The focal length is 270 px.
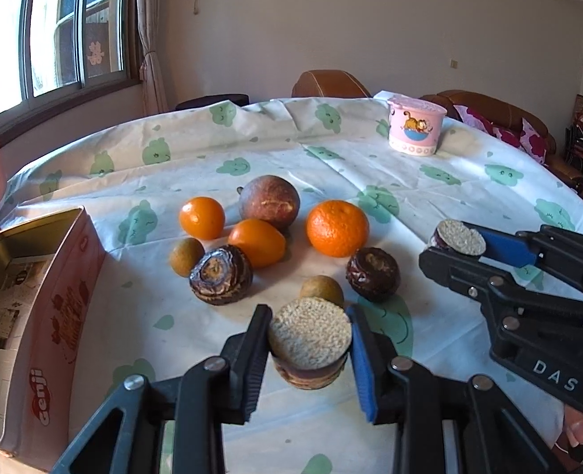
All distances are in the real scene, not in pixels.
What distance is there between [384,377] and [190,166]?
349mm

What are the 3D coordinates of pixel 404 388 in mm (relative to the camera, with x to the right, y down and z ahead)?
(32, 44, 65)

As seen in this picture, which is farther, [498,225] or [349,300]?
[498,225]

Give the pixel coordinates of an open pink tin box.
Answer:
(44, 326)

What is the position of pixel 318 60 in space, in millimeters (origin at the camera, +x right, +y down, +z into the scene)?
(221, -1585, 2064)

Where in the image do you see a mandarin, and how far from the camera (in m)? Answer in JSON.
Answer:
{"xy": [337, 228], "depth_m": 0.183}

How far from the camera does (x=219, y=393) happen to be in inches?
2.72

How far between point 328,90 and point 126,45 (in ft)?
5.647

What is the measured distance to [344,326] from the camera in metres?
0.101

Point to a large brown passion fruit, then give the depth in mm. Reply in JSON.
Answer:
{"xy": [269, 202], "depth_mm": 194}

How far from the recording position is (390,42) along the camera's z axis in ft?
6.335

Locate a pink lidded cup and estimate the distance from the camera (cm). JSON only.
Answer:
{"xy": [415, 128], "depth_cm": 37.2}

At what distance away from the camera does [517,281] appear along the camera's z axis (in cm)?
17.0

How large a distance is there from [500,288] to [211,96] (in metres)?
2.441

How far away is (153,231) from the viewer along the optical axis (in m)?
0.226

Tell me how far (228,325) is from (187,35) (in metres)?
2.654

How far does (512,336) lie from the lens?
0.218ft

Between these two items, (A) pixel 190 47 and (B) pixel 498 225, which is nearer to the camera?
(B) pixel 498 225

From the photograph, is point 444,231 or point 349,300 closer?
point 444,231

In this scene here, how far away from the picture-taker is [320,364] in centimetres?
9.0

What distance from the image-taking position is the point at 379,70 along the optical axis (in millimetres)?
2115
